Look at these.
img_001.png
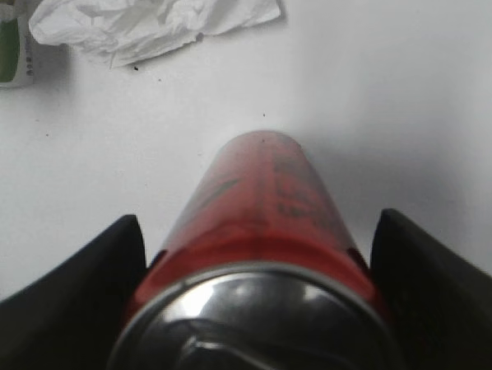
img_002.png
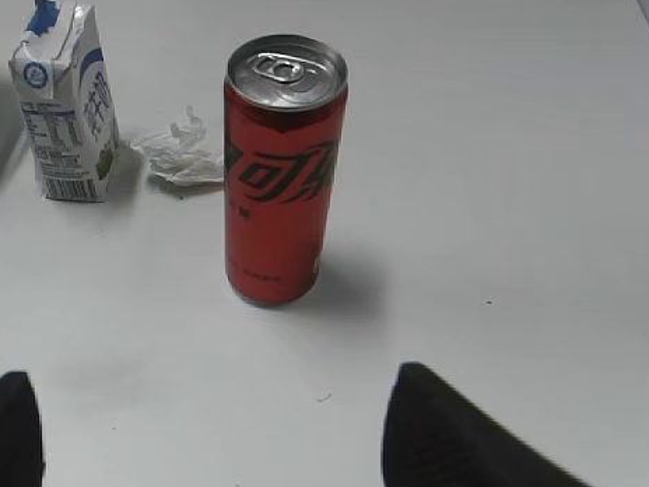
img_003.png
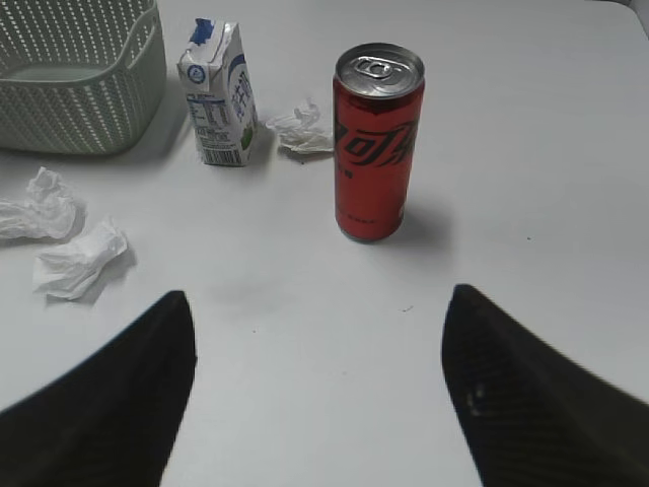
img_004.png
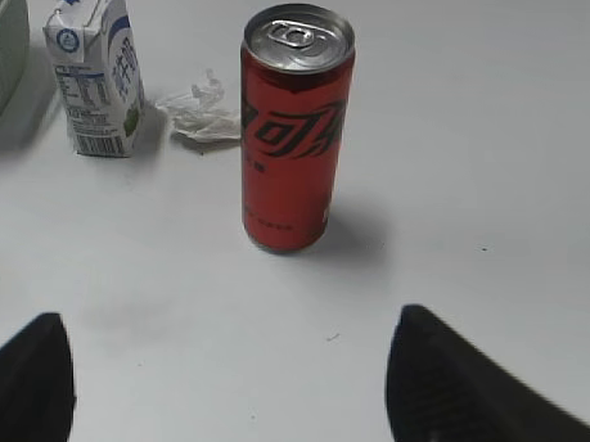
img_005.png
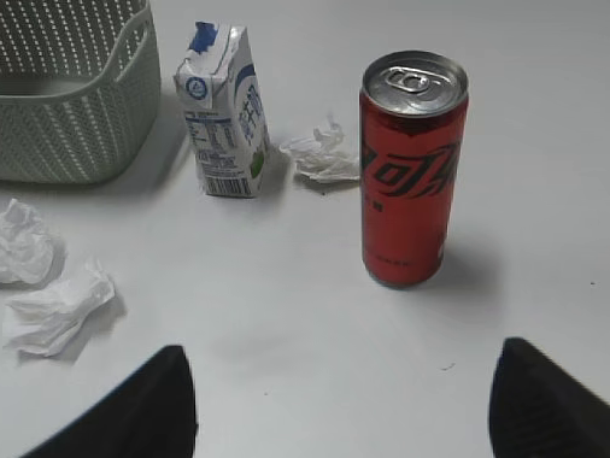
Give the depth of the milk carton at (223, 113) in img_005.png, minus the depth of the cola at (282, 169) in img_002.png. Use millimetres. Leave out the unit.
75

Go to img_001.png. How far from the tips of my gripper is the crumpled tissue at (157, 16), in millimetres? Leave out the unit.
113

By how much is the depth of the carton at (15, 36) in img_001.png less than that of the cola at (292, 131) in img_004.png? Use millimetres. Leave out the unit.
133

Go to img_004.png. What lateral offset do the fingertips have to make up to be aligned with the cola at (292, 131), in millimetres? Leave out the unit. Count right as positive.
33

